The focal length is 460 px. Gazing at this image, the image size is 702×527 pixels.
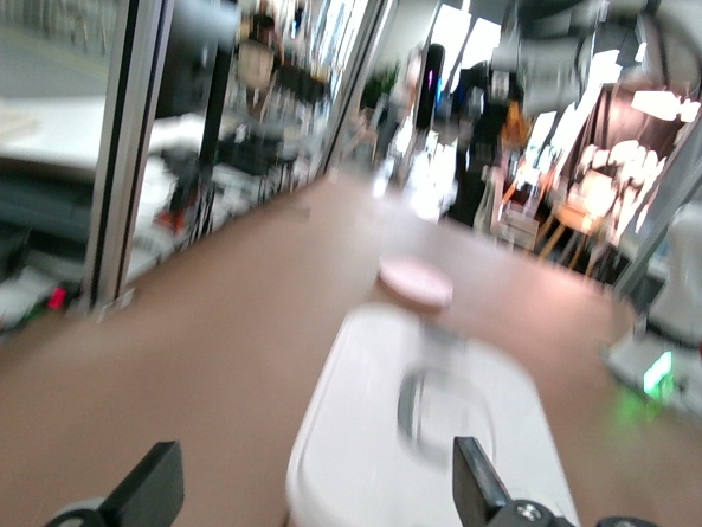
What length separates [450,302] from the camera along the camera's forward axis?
3.553 ft

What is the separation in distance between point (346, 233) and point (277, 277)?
1.298 ft

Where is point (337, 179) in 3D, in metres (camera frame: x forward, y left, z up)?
(1.767, 0.050, 0.321)

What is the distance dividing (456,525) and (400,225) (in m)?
1.227

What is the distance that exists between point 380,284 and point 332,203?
511 millimetres

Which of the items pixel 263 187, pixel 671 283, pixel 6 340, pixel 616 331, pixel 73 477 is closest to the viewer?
pixel 73 477

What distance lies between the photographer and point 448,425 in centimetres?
41.7

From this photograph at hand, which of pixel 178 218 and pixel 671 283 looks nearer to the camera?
pixel 178 218

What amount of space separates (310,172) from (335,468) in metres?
1.410

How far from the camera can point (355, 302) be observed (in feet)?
2.993

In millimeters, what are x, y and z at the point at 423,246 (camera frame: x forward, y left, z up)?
(1391, -218, 50)

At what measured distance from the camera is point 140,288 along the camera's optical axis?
0.696m

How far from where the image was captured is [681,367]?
998 millimetres

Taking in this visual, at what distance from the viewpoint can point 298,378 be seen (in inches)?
25.34

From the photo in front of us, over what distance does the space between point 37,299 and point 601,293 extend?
1703 mm

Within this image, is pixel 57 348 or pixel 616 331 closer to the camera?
pixel 57 348

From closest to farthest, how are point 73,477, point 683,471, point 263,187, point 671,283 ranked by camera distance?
point 73,477, point 683,471, point 671,283, point 263,187

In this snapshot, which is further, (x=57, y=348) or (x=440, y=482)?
(x=57, y=348)

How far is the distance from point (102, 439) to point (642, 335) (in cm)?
110.8

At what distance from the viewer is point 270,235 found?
1061 mm

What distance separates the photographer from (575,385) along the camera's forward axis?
92.9cm

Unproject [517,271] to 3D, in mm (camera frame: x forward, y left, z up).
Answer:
(1519, -553, -28)

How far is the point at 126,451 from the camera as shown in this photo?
44.9 cm
